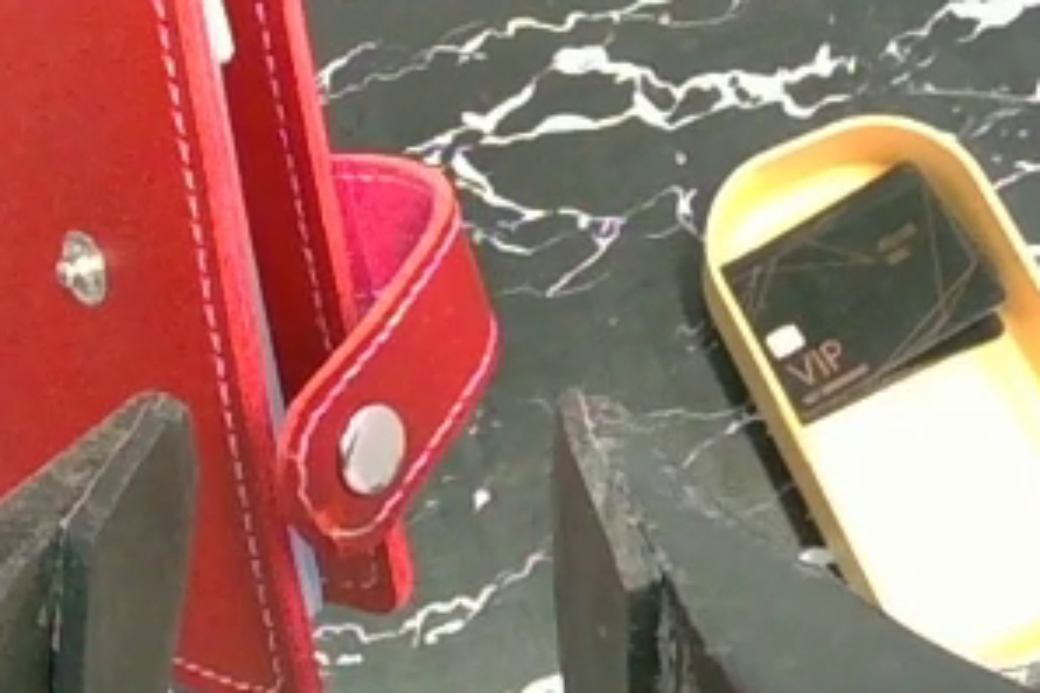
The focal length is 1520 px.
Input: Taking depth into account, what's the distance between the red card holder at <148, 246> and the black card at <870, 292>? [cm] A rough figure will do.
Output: 41 cm.
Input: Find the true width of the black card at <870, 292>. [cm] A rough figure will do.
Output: 8 cm.
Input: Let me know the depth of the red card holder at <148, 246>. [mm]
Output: 167 mm.
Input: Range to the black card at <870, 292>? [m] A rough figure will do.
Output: 0.53 m.
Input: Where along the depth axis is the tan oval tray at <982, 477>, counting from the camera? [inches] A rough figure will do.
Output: 21 in.
